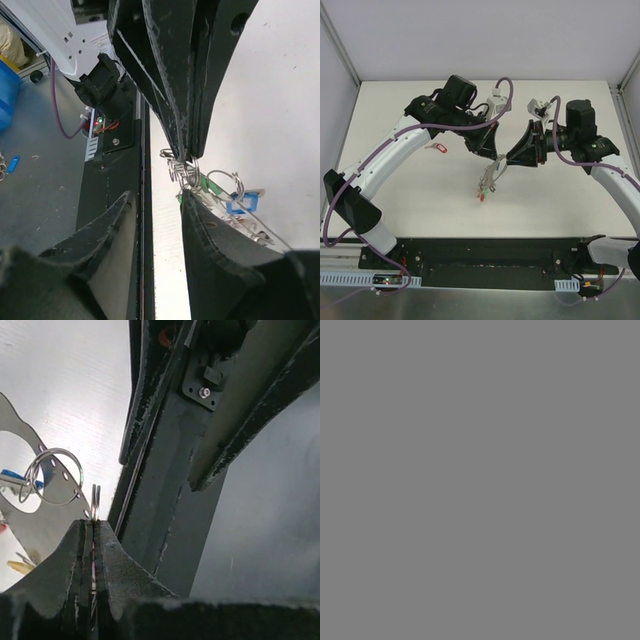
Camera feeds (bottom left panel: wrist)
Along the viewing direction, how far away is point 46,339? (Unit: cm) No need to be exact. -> Maybe 39 cm.
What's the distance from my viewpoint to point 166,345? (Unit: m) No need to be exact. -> Maybe 0.11 m.
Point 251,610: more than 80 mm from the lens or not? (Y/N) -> N
